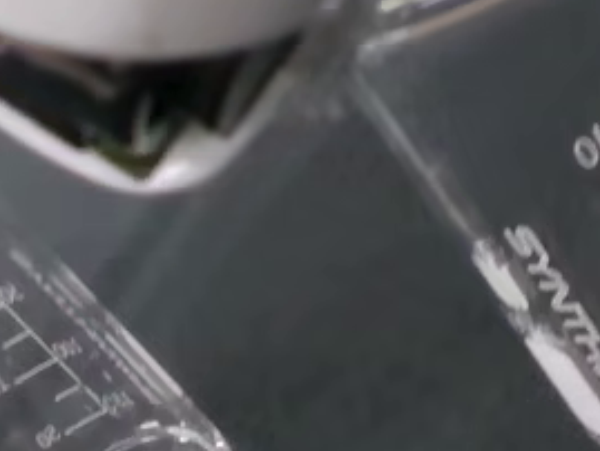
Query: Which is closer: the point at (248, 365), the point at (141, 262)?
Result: the point at (248, 365)
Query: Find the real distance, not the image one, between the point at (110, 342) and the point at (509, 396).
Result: about 8.8 centimetres
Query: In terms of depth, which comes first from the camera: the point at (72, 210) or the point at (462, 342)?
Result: the point at (462, 342)
